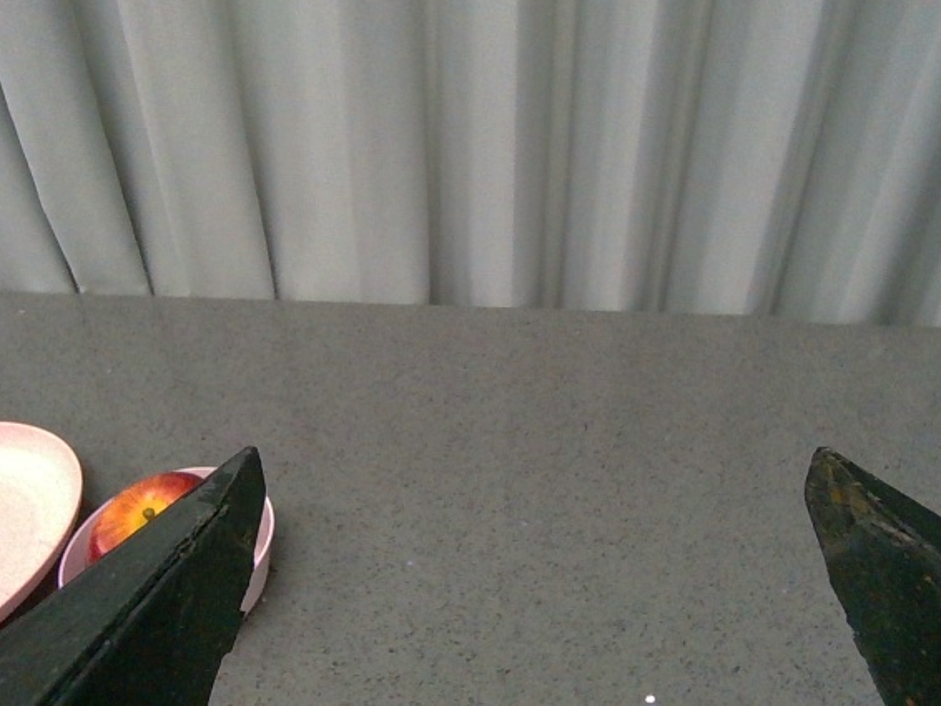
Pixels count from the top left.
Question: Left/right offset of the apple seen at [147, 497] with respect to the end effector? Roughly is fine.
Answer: Left: 0.20 m.

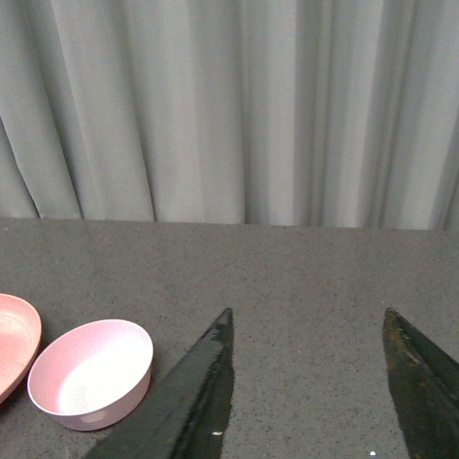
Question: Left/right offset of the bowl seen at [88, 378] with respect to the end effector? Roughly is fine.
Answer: Left: 0.21 m.

